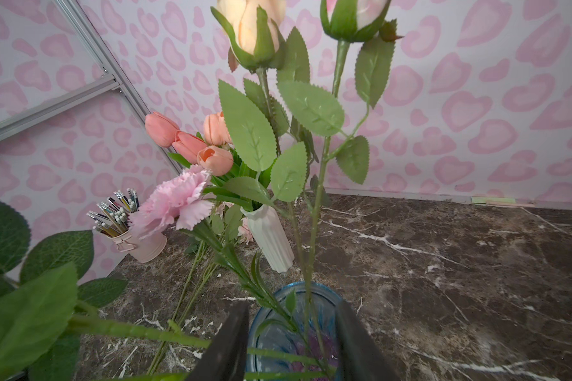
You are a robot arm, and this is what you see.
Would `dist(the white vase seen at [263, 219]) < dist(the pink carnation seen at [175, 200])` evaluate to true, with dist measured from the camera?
No.
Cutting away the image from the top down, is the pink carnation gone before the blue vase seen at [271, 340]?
Yes.
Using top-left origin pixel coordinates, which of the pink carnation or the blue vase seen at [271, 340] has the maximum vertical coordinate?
The blue vase.
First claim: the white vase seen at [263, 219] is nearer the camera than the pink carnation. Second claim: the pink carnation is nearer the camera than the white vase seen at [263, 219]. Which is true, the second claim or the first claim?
The second claim.
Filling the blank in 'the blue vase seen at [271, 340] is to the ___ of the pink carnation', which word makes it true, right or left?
Right.
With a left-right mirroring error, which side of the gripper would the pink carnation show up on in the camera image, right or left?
Right.
